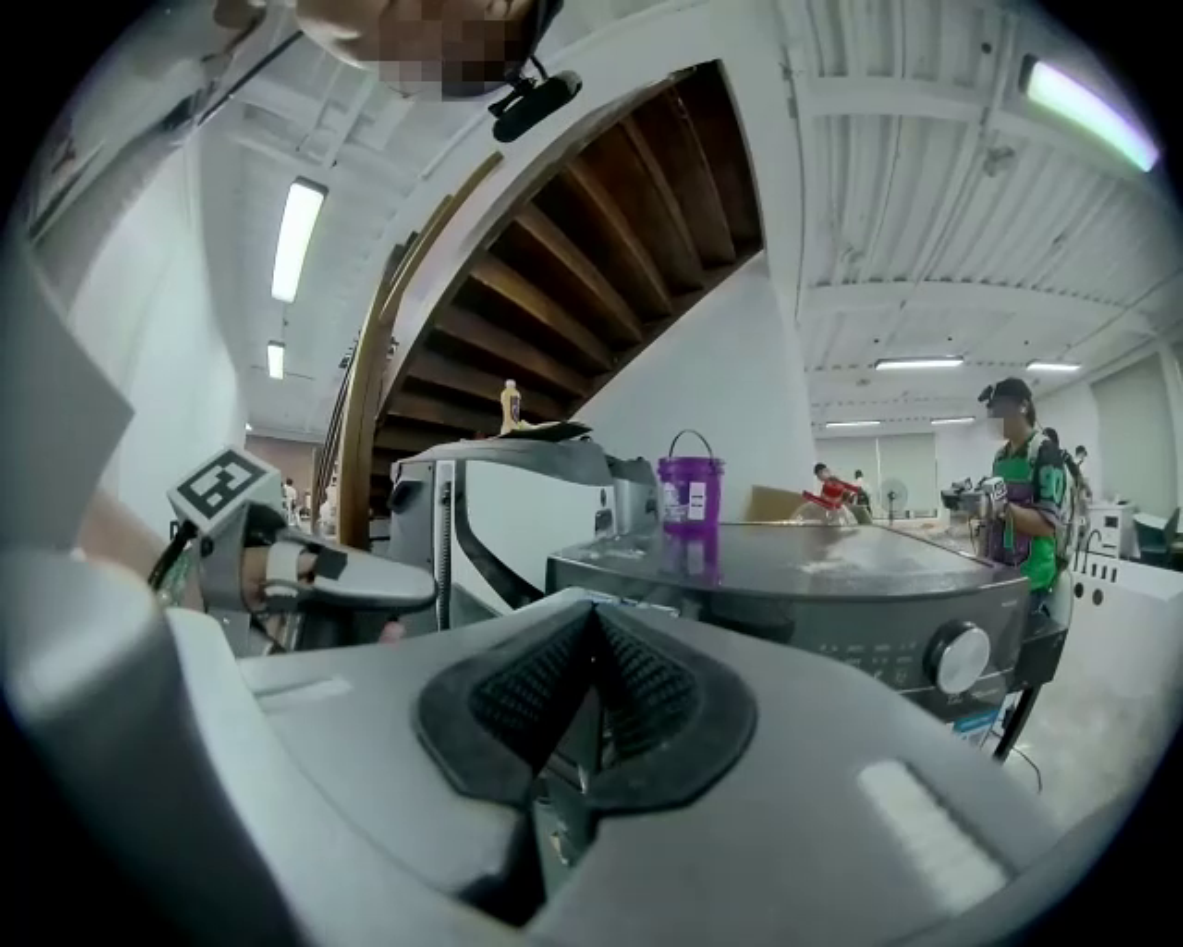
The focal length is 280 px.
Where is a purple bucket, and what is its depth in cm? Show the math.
Pixel: (692, 481)
Edges: (662, 484), (719, 484)
Span in pixels = 719 - 662 = 57 px
True span ≈ 13.5 cm
Depth = focal length × true span / span in pixels = 280 × 13.5 / 57 = 66.3 cm
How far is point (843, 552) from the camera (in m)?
0.336
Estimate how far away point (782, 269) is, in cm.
144.6
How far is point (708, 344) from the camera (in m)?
1.687
